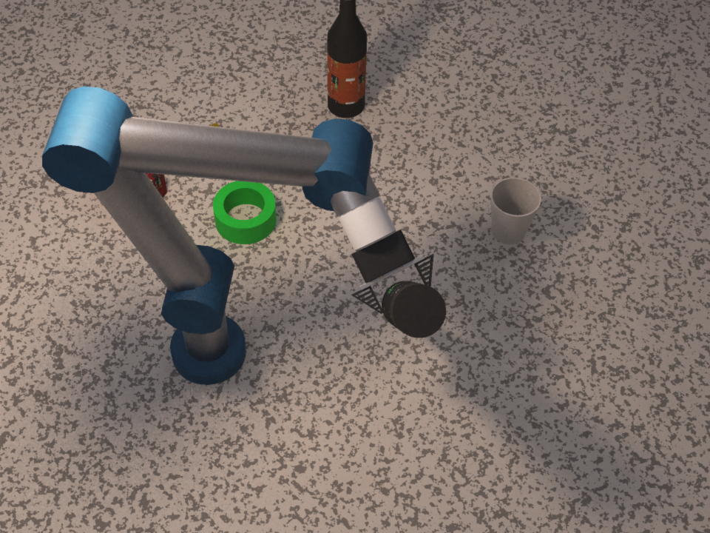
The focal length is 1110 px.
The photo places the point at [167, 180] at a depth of 2.14 meters.
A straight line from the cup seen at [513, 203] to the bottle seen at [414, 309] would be 0.57 meters long.
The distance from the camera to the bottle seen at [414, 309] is 1.56 meters.
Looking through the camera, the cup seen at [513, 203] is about 2.07 meters away.
